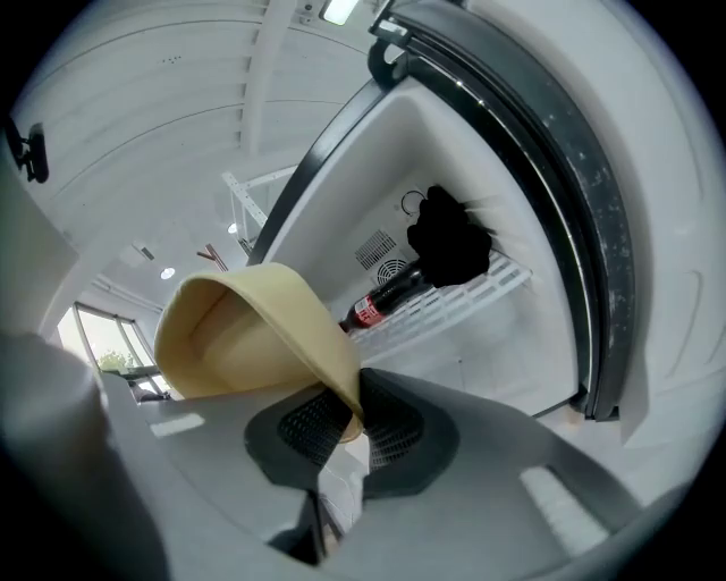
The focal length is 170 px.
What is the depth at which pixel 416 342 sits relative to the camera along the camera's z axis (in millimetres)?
207

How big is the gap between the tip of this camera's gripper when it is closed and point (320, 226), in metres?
0.182

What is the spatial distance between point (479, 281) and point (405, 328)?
126mm

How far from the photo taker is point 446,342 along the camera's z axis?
1.245ft

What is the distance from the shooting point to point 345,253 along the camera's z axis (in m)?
0.381

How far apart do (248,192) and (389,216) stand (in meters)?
0.877

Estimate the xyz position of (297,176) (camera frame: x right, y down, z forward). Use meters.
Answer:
(-0.058, -0.099, 0.136)

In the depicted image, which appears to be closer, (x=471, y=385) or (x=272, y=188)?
(x=471, y=385)

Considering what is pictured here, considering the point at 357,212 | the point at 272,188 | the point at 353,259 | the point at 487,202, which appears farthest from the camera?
the point at 272,188

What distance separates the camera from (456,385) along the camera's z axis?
31.9cm

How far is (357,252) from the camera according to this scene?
37.2cm

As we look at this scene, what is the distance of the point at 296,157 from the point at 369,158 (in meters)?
2.269

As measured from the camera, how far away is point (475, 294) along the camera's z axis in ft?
0.603

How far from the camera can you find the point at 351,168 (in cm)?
14.5

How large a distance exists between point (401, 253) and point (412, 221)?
0.066m

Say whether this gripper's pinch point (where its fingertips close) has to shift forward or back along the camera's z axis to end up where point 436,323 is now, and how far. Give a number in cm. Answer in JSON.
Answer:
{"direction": "forward", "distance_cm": 10.1}

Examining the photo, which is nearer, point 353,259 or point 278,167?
point 353,259

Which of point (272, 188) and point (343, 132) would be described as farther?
point (272, 188)

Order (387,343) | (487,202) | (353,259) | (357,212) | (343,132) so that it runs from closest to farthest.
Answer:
(343,132) < (487,202) < (387,343) < (357,212) < (353,259)

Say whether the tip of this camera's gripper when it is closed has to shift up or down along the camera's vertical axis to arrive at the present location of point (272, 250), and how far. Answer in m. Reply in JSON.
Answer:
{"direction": "up", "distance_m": 0.092}

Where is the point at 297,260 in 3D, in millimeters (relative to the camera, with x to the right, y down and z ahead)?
(-104, -40, 268)

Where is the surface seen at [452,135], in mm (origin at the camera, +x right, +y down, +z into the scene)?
(68, -112, 95)

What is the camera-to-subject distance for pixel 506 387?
0.232 m

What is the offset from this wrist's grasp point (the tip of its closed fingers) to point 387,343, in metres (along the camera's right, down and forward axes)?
(0.048, 0.041, 0.156)

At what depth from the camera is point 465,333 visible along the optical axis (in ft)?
1.153

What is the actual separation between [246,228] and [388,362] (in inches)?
47.91

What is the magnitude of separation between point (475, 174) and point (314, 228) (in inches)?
7.31
